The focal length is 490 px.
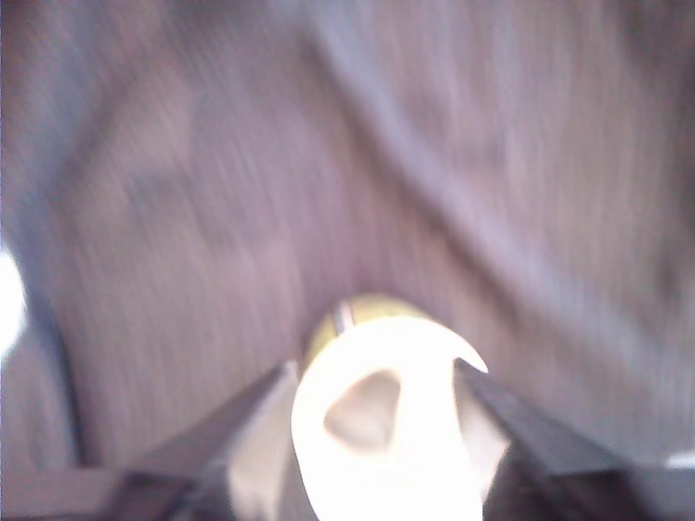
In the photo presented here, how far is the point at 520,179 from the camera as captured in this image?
0.251 metres

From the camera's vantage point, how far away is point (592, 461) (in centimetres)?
7.8

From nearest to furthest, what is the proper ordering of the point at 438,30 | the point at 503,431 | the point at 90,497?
the point at 90,497 → the point at 503,431 → the point at 438,30

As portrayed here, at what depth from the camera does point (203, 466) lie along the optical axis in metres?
0.081

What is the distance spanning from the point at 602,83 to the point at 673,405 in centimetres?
17.6

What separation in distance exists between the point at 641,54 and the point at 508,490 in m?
0.253

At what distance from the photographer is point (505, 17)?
0.247 m

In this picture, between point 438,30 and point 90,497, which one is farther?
point 438,30

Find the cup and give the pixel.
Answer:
(379, 325)

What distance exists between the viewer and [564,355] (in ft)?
0.840

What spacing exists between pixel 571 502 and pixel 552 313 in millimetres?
199

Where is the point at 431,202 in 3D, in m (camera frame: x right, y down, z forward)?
(0.040, -0.028, 0.244)

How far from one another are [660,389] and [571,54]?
0.183m

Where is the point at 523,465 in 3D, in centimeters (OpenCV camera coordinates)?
(3.0, 3.5, 8.5)

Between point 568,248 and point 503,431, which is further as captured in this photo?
point 568,248

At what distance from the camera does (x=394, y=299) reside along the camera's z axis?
0.243 meters

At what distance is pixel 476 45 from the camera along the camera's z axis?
0.245 metres

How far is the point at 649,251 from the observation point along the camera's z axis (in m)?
0.261
